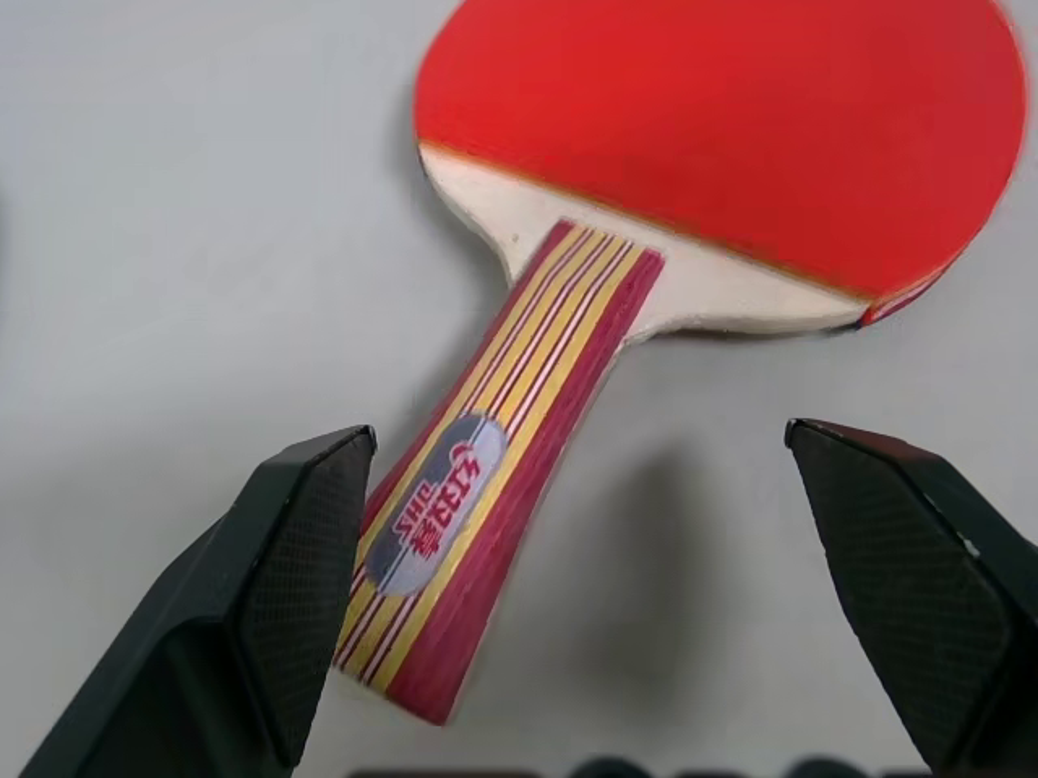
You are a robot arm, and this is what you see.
Prompt: What's the minimum gripper opening that fits around the striped wooden handle seen at (448, 517)? No need to be exact.
Response: 2cm

Prompt: How far back from the lens is the striped wooden handle seen at (448, 517)? No need to be exact.
Response: 10cm

Prompt: I'm curious how long the striped wooden handle seen at (448, 517) is. No need to be exact.
Response: 9cm

